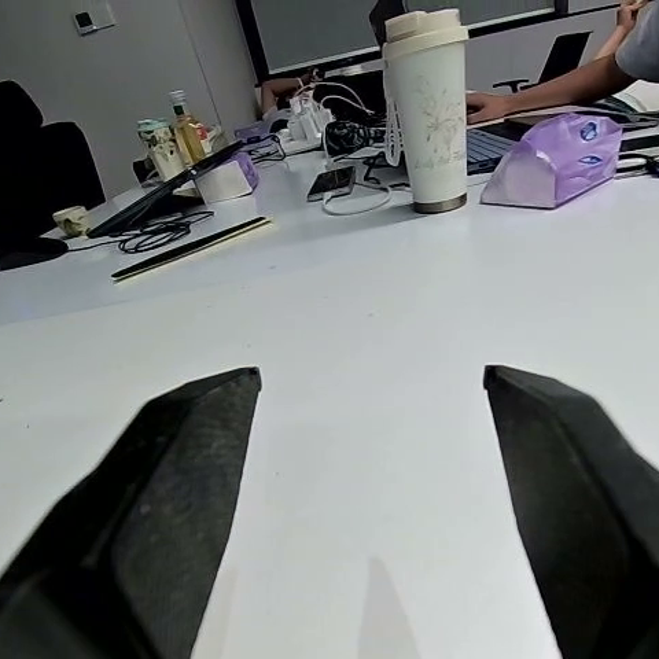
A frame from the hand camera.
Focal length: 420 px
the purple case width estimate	122mm.
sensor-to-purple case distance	405mm.
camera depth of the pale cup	410mm.
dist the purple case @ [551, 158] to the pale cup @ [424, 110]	132mm.
